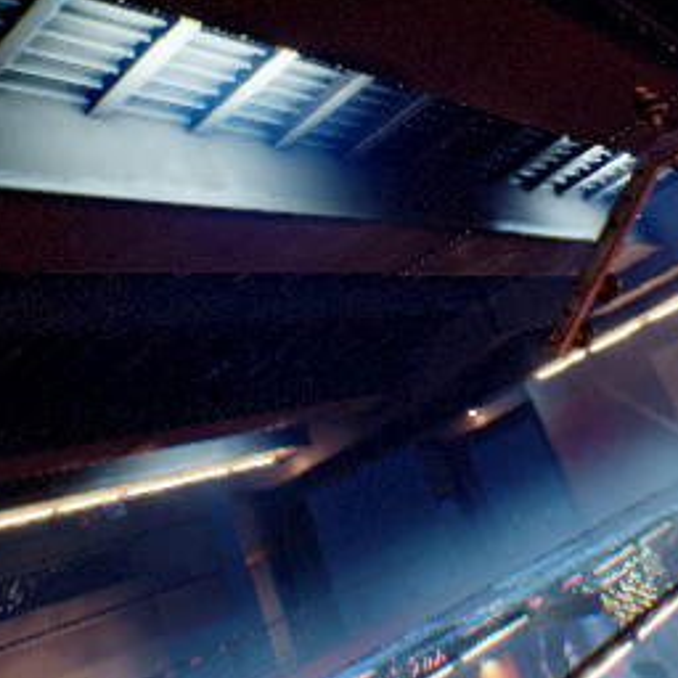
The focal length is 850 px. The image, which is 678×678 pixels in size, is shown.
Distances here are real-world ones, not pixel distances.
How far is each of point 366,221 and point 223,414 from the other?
12.5m

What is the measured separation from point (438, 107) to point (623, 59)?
4000 millimetres

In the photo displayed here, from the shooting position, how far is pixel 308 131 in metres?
13.9

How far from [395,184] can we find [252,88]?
16.3 ft

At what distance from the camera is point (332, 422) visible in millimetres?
35702

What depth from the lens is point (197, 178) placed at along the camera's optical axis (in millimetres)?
12529

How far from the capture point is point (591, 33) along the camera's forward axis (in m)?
11.3

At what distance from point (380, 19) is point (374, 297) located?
18823 mm

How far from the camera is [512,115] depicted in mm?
13062

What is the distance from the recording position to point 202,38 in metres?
11.2

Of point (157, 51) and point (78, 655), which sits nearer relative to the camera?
point (157, 51)

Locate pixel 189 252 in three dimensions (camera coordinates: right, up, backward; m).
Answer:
(-2.36, 1.50, -13.91)

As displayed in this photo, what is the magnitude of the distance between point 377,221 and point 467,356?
1651 centimetres

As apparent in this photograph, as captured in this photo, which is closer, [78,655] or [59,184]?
[59,184]

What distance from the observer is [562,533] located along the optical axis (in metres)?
37.7

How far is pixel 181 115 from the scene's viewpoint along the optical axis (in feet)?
41.9

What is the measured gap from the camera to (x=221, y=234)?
13.6 m

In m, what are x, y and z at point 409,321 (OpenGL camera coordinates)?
(2.51, 0.83, -30.02)

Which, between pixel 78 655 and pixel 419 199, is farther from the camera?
pixel 78 655

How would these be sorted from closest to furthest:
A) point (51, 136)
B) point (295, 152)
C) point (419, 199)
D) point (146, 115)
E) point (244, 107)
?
point (51, 136)
point (146, 115)
point (244, 107)
point (295, 152)
point (419, 199)

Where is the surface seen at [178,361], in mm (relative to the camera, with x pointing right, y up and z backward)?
(-4241, -331, -24176)

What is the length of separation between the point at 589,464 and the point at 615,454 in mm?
1425

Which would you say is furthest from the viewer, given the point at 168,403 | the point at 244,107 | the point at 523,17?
the point at 168,403
